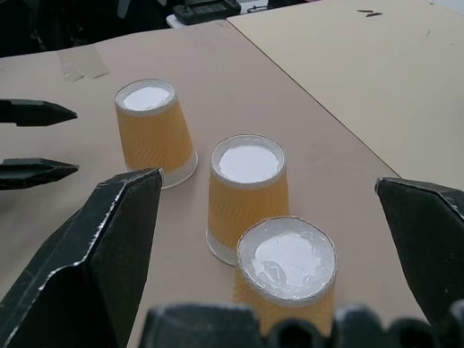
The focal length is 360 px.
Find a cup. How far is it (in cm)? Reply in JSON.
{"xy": [155, 134], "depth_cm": 29.8}
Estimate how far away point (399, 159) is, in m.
0.367
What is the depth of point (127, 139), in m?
0.307
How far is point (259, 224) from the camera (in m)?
0.199
